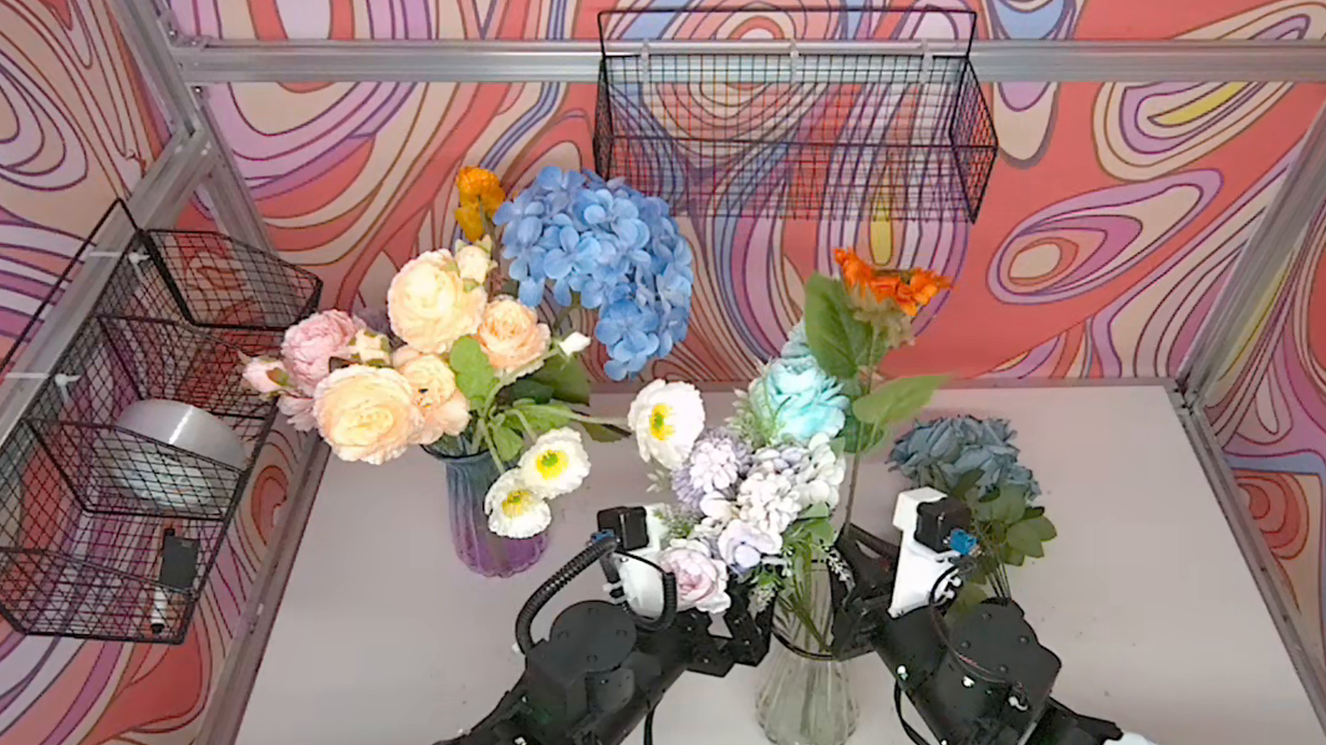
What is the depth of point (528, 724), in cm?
65.4
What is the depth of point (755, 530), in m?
0.66
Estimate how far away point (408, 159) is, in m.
1.03
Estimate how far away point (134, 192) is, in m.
0.88
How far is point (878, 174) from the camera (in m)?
1.06
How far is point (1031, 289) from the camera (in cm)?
117.7
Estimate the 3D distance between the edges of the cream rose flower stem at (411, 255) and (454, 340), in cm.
8.0
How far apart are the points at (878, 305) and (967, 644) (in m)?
0.25
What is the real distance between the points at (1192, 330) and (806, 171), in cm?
59.2
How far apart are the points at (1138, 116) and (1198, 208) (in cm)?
16.1
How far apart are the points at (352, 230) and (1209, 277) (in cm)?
107.5
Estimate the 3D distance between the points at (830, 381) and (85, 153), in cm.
69.2
